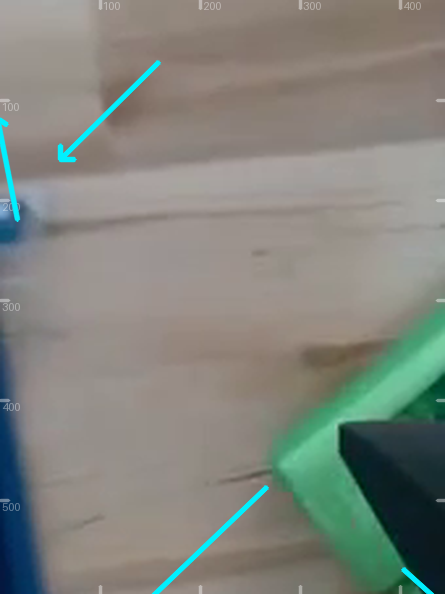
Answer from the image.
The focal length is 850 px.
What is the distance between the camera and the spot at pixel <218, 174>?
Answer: about 18.8 centimetres
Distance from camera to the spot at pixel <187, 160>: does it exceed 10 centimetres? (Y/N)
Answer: Y
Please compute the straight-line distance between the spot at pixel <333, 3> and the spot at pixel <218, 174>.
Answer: about 4.6 centimetres
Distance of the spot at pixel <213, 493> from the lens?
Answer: about 19.1 centimetres
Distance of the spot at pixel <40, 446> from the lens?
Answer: about 18.9 centimetres
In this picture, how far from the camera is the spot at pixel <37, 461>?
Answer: about 18.9 centimetres
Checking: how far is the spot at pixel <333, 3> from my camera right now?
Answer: about 18.7 centimetres
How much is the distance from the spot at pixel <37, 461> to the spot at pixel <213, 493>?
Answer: about 3.9 centimetres
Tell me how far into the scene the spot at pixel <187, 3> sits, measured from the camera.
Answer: about 18.6 centimetres
